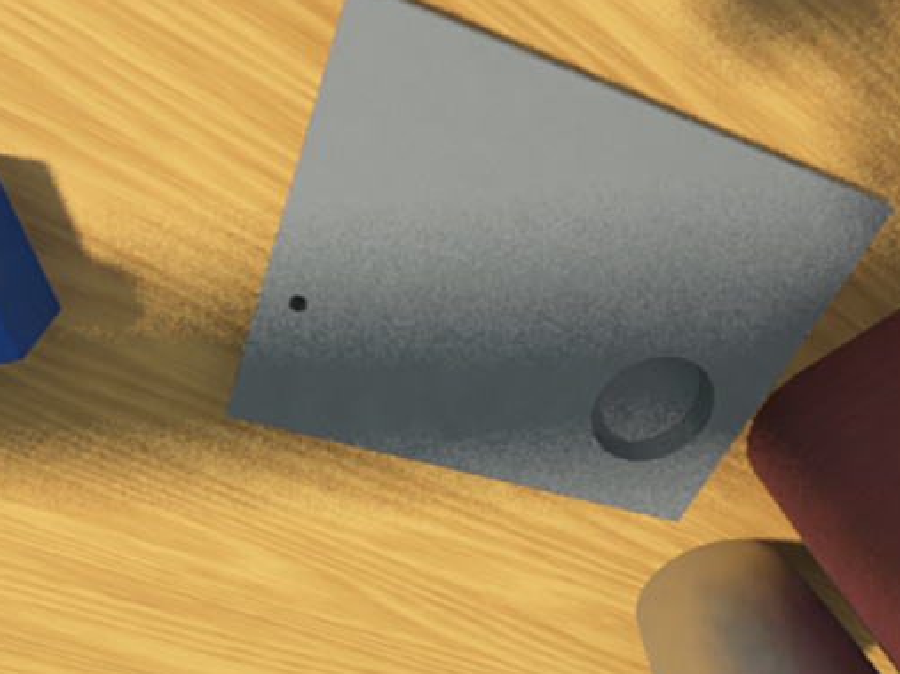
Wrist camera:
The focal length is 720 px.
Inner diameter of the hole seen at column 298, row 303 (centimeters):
0.5
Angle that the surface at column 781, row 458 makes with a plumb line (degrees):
0
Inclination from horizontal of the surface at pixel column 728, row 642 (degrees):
88
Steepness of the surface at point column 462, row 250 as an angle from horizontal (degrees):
0
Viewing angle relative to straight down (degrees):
29
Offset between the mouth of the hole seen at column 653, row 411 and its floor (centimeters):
1.1
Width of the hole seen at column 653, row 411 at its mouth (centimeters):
3.9
